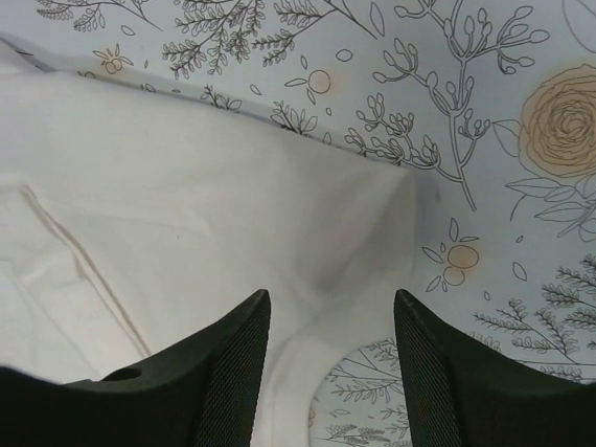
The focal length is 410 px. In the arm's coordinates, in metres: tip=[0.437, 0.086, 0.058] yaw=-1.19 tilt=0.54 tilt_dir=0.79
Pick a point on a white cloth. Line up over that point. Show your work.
White cloth: pixel (196, 205)
Spot straight below the gripper: (354, 253)
Error right in the picture ≈ -0.078 m
Error up in the picture ≈ 0.017 m
Picture right, in the arm's axes = (cos(yaw), sin(yaw)) = (cos(-1.19), sin(-1.19)) = (0.372, -0.928)
Picture up, in the arm's axes = (-sin(yaw), cos(yaw)) = (0.928, 0.372)
Move = error right · picture right + error up · picture up = -0.078 · (0.372, -0.928) + 0.017 · (0.928, 0.372) = (-0.013, 0.079) m
Target = tip + move = (0.437, 0.086) + (-0.013, 0.079) = (0.424, 0.165) m
Distance to move = √((-0.013)² + 0.079²) = 0.080 m
Lined up before the move (within 0.02 m)? 0.080 ≥ 0.02, so no
